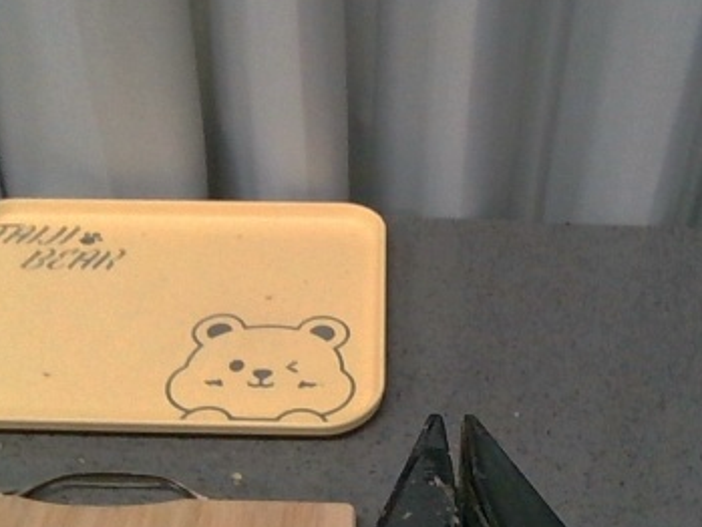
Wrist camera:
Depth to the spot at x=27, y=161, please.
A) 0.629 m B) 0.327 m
A
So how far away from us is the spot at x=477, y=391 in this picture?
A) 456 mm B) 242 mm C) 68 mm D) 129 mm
A
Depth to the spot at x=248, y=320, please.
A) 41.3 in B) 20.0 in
B
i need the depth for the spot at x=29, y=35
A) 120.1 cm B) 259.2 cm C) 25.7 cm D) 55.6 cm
D
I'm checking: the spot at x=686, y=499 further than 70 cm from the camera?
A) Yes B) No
B
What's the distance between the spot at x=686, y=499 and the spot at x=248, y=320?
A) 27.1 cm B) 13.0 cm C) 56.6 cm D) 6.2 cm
A
